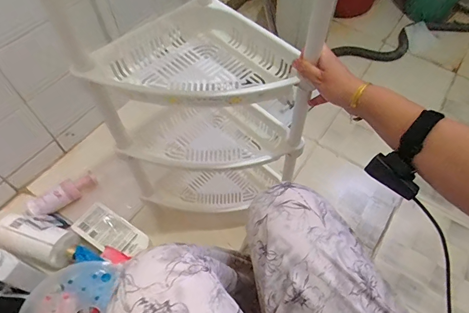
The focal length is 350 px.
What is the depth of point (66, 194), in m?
0.89
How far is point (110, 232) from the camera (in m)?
0.85
